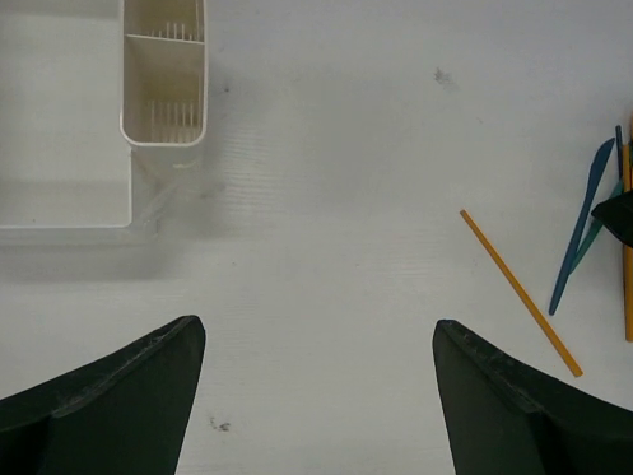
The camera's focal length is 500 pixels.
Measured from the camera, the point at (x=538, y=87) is 18.5 inches away.
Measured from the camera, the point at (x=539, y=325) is 17.3 inches away.
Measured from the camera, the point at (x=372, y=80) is 17.5 inches away.
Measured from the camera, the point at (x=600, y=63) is 19.1 inches away.
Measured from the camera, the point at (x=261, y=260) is 16.1 inches away.
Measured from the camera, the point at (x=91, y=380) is 3.7 inches away.
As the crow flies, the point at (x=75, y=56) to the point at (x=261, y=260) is 8.5 inches.
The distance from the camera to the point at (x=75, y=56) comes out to 15.9 inches.
